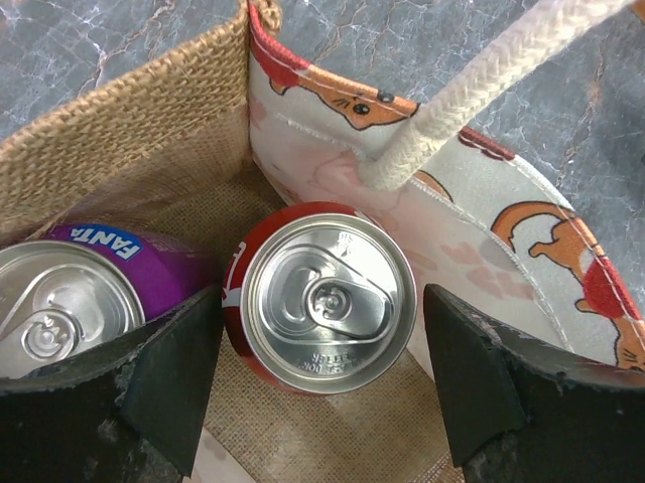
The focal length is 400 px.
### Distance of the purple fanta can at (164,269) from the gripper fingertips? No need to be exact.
The purple fanta can at (164,269) is 2 inches away.

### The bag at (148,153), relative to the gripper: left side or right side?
My answer: left.

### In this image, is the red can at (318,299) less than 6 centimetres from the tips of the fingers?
yes

